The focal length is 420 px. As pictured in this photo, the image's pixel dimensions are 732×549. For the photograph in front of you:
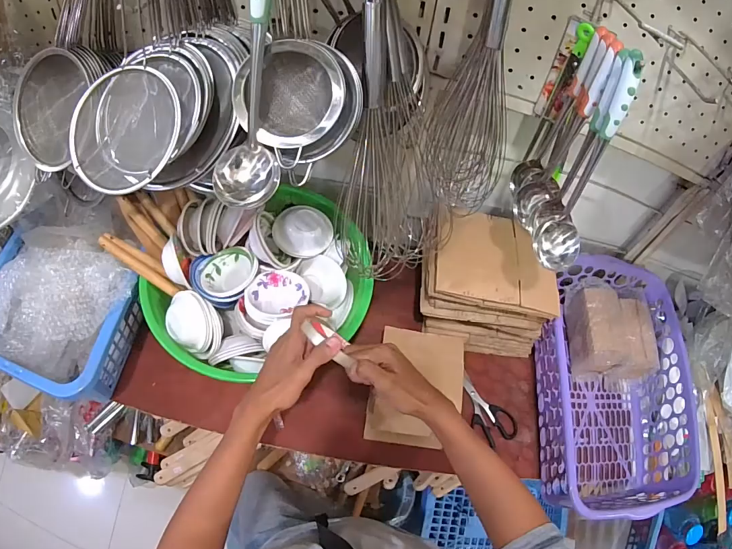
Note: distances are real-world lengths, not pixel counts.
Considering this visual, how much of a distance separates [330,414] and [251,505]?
292mm

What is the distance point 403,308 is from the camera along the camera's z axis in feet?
2.489

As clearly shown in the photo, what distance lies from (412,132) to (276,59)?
0.208m

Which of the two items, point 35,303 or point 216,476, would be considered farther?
point 35,303

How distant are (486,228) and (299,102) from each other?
1.272 feet

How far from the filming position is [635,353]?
0.629 metres

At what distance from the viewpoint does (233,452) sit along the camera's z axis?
0.398 meters

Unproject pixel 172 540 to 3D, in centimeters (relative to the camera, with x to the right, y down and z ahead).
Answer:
(-19.4, 28.0, 33.2)

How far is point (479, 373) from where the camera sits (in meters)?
0.689

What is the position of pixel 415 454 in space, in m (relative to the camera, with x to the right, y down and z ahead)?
(0.084, 0.283, 0.610)

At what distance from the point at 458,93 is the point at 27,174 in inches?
23.58

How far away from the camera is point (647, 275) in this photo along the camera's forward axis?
2.317ft

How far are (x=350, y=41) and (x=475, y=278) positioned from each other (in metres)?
0.360

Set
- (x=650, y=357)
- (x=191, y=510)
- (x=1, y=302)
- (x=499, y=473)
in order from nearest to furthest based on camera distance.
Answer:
(x=191, y=510) → (x=499, y=473) → (x=1, y=302) → (x=650, y=357)

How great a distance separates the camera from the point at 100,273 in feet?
1.773

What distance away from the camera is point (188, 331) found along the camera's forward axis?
52.7 centimetres

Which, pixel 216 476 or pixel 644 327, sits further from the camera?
pixel 644 327

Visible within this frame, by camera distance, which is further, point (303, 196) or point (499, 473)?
point (303, 196)

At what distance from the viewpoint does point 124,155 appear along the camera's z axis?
1.071 feet

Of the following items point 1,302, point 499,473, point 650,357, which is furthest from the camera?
point 650,357

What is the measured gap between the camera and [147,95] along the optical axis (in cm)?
32.8

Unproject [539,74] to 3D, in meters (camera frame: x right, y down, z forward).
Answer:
(0.226, -0.249, 0.446)

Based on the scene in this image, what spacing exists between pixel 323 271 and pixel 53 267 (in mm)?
423
